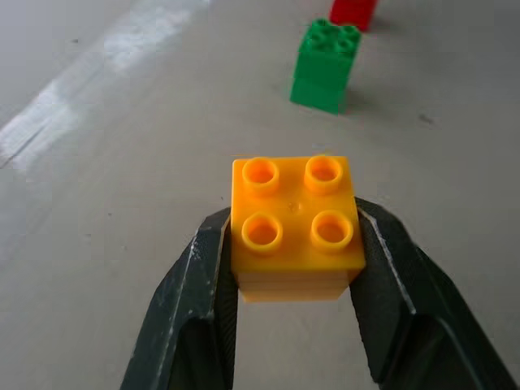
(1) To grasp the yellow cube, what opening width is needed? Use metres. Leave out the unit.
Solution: 0.033
